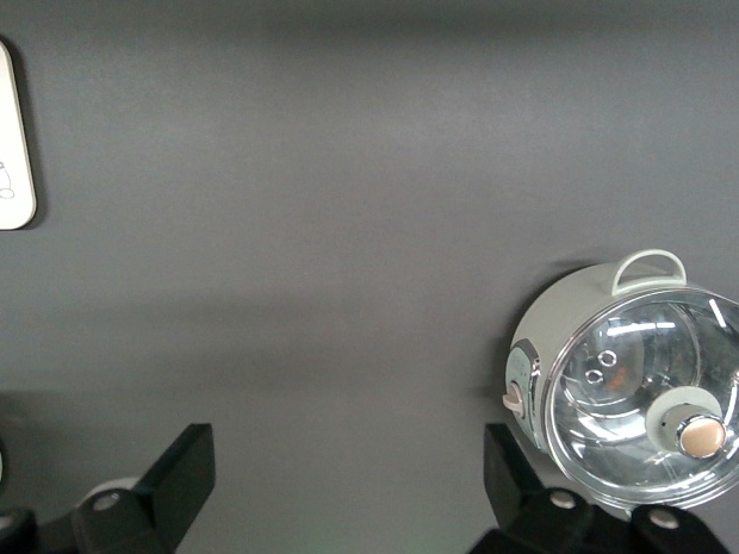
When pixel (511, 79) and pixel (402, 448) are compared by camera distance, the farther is pixel (402, 448).
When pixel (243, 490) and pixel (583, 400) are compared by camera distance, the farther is pixel (243, 490).
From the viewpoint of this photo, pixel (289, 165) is 54.0 centimetres away.
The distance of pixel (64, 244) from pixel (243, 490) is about 39.6 centimetres.
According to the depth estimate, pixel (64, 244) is 56.2 centimetres from the camera.
